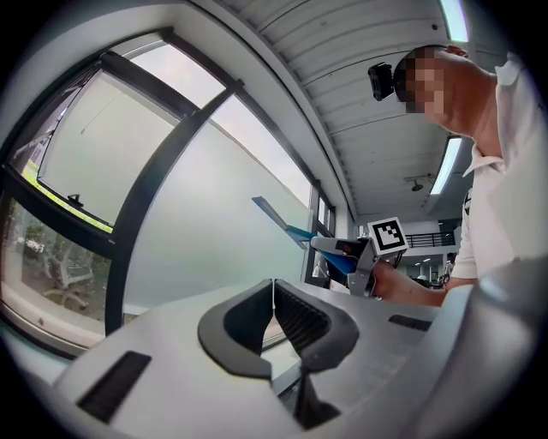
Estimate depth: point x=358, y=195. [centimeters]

252.1 centimeters.

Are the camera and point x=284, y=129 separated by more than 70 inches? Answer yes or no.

No.

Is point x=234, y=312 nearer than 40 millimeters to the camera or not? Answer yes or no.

No.

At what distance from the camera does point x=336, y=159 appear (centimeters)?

164.2 centimeters.

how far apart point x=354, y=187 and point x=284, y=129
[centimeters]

187.0 centimeters.

